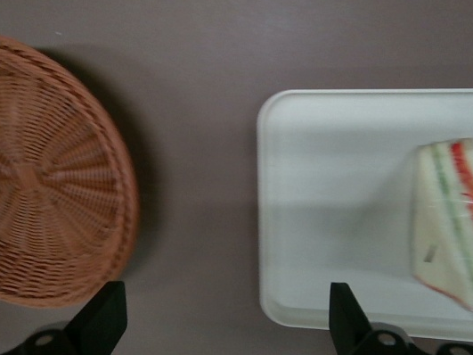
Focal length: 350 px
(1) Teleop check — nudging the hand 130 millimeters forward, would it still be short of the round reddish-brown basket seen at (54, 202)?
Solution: yes
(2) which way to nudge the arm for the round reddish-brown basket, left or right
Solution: left
